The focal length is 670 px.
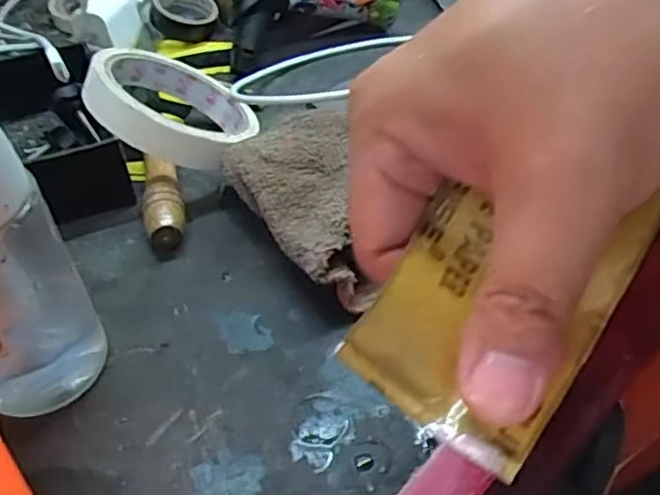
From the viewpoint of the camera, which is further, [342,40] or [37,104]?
[342,40]

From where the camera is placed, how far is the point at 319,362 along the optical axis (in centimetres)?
27.9

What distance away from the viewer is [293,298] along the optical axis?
0.308 meters

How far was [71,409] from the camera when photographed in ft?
0.885

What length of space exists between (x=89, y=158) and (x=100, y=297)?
0.073 m

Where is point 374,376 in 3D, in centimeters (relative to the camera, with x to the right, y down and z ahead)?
(1.1, 3.2, 16.4)

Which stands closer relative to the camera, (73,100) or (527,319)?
(527,319)

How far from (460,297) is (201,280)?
178mm

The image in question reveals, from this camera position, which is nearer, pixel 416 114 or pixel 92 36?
pixel 416 114

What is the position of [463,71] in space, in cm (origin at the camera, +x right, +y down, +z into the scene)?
(3.1, -4.1, 15.6)

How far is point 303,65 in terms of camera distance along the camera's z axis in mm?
467

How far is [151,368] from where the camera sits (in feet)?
0.932

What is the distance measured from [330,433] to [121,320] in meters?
0.114

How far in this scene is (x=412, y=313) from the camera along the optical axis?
0.543ft

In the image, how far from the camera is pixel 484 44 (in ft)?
0.507

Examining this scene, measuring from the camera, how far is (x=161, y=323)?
11.88 inches

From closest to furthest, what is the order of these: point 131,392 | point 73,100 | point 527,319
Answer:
point 527,319 < point 131,392 < point 73,100

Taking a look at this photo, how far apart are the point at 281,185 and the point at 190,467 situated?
0.428ft

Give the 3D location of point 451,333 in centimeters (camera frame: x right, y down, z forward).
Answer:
(3.0, 2.2, 16.7)

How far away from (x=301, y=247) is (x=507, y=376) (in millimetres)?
153

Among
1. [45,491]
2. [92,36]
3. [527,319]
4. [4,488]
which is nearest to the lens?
[527,319]

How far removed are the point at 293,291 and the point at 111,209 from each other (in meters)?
0.120

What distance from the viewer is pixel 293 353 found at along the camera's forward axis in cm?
28.5
